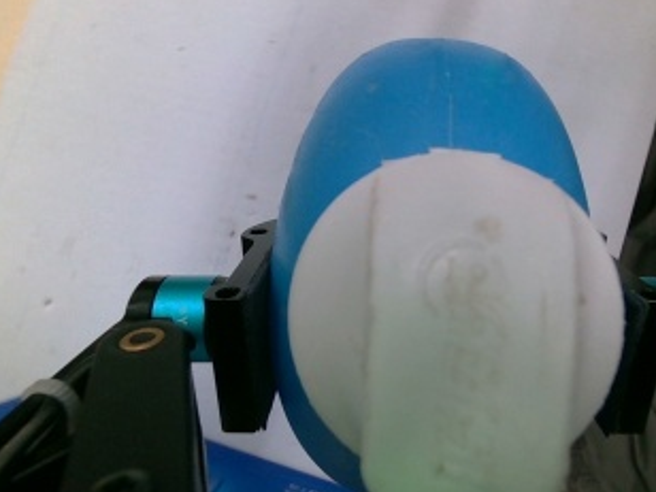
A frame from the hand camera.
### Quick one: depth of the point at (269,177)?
36.8 centimeters.

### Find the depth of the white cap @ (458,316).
5.3 centimeters.

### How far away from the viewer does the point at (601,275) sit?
6.2 centimeters.

